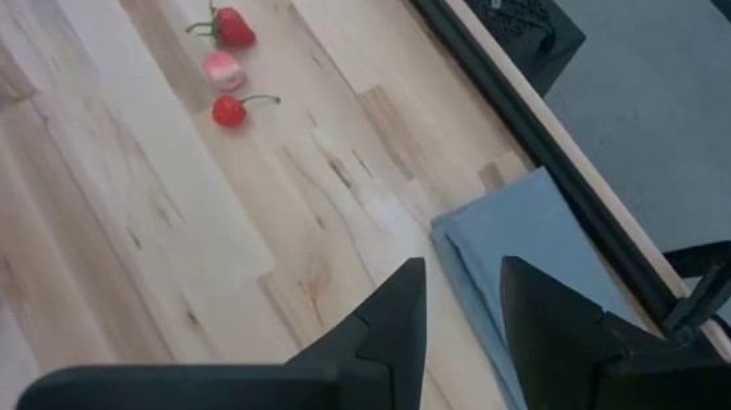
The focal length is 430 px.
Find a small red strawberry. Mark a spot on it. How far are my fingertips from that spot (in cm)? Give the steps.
Where the fingertips would meet: at (466, 272), depth ≈ 10.9 cm
Small red strawberry: at (230, 31), depth ≈ 36.5 cm
Ahead = object depth - fingertip depth = 36.5 - 10.9 = 25.6 cm
Right of the fingertips ≈ -17.6 cm
Down from the fingertips ≈ -16.1 cm
Straight-line distance = √(ahead² + right² + down²) = √(25.6² + (-17.6)² + (-16.1)²) = 35.0 cm
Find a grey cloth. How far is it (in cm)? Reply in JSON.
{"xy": [517, 223], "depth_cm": 34.5}
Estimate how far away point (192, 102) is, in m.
0.368
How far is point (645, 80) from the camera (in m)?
1.420
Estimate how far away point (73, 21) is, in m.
0.377
